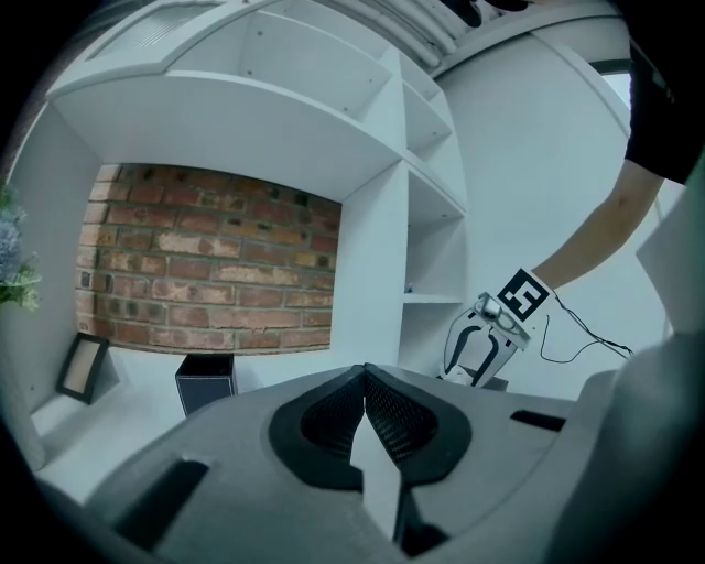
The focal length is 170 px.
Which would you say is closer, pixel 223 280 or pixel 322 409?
pixel 322 409

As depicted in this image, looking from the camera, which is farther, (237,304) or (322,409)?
(237,304)

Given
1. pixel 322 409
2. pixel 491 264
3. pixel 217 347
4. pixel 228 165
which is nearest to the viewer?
pixel 322 409

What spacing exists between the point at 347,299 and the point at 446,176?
0.491 metres

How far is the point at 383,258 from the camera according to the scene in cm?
28.1

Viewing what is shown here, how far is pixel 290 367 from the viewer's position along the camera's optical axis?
36.6cm

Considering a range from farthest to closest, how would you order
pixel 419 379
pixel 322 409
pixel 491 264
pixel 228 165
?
pixel 491 264 → pixel 228 165 → pixel 419 379 → pixel 322 409

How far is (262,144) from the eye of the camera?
0.733ft

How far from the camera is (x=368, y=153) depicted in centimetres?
25.2

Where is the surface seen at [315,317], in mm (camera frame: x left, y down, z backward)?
(121, 107, -480)

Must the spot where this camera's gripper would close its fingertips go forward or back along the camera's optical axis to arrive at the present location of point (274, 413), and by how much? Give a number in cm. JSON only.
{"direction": "back", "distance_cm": 5.9}

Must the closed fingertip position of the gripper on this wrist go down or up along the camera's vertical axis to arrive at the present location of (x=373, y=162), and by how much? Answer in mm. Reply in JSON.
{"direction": "up", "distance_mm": 278}

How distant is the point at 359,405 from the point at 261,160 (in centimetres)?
41.5

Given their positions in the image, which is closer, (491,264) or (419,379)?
(419,379)

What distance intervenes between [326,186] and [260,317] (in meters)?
0.372

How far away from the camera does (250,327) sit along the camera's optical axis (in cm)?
38.0

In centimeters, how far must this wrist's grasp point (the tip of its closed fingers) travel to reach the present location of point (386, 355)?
16.6

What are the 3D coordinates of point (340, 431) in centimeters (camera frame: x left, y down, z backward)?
(0.9, 8.3, -7.4)

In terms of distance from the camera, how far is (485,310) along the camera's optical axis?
196 mm

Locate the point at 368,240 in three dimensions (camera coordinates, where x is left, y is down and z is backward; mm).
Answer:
(-24, -81, -321)

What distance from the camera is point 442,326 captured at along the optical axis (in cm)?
43.7

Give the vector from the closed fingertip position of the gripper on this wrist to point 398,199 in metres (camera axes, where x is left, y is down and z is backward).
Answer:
(-0.063, -0.192, -0.151)

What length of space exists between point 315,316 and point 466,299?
426 millimetres

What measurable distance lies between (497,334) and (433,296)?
0.135 metres

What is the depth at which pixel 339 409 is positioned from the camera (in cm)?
7.4

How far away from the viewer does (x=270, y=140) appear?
0.707 feet

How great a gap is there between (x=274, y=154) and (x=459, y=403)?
40.7 cm
